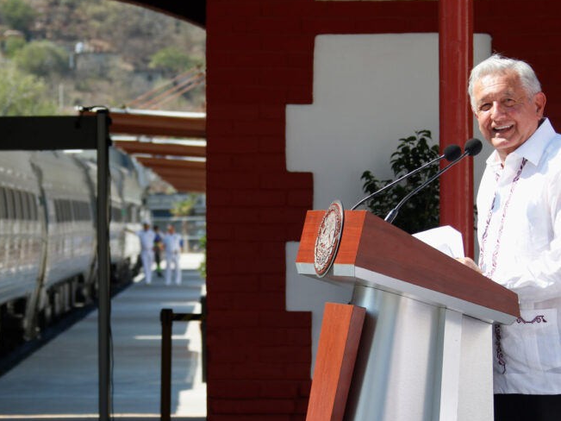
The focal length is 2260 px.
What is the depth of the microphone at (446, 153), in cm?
705.5
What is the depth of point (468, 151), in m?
7.020
